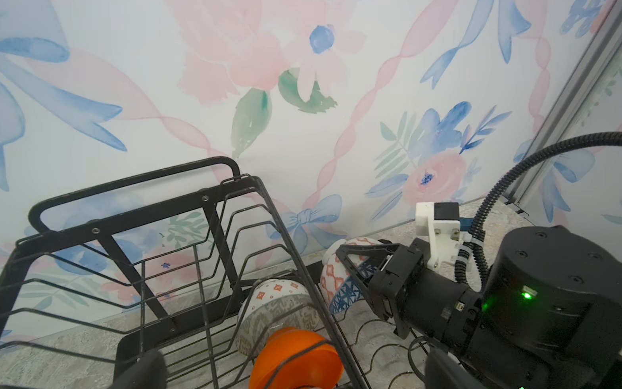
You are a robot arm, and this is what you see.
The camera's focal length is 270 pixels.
Relative to the camera, is the orange bowl seen at (292, 367) farther off than the spot at pixel (419, 347)? Yes or no?
Answer: No.
What's the length of the vector from the spot at pixel (167, 356) to the orange bowl seen at (292, 367)?
Answer: 22.0 cm.
Compute the norm of the vector from the triangle bowl seen at (339, 296) to the green bowl seen at (274, 313).
Answer: 9.0 cm.
What's the distance to the spot at pixel (113, 251) from the camera position?
Answer: 24.0 cm.
Is the green bowl seen at (274, 313) nearer to the camera than the spot at pixel (567, 208), or the other way round?
Answer: The green bowl seen at (274, 313).
Estimate depth: the triangle bowl seen at (339, 296).
Answer: 34.2 cm.
Does the spot at pixel (34, 46) lie farther from the camera than the spot at pixel (167, 356)? Yes or no?
Answer: No.
